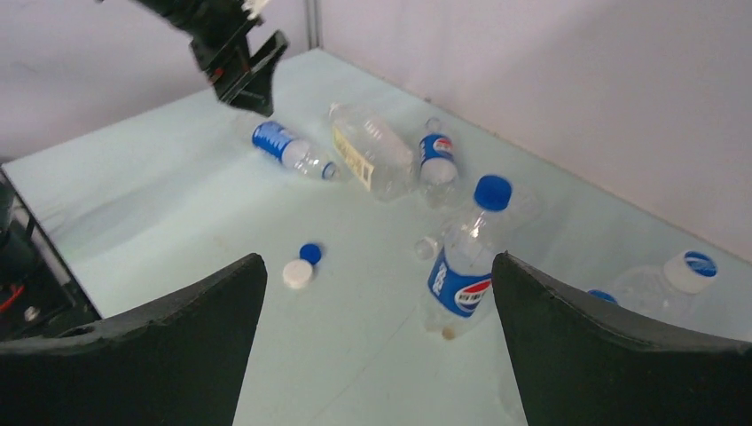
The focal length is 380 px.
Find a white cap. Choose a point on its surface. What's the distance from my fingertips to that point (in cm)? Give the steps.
Where the fingertips would meet: pixel (377, 259), depth ≈ 14.9 cm
White cap: pixel (690, 270), depth ≈ 30.1 cm
Ahead = object depth − fingertip depth = 30.1 − 14.9 = 15.2 cm
Right of the fingertips ≈ 24.9 cm
Down from the fingertips ≈ 2.7 cm
Total distance = √(ahead² + right² + down²) = √(15.2² + 24.9² + 2.7²) = 29.3 cm
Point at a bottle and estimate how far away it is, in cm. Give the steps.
Pixel: (377, 154)
Edges: (348, 168), (391, 129)
Span in pixels = √((391 − 348)² + (168 − 129)²) = 58 px
True span ≈ 9.8 cm
Distance from the camera = focal length × true span ÷ span in pixels = 380 × 9.8 ÷ 58 = 64.2 cm
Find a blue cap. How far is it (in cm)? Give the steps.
Pixel: (492, 195)
Edges: (487, 210), (498, 175)
Span in pixels = √((498 − 487)² + (210 − 175)²) = 37 px
True span ≈ 3.2 cm
Distance from the camera = focal length × true span ÷ span in pixels = 380 × 3.2 ÷ 37 = 32.9 cm
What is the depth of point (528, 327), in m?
0.111
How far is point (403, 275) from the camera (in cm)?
53.2
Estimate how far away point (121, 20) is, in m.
0.692
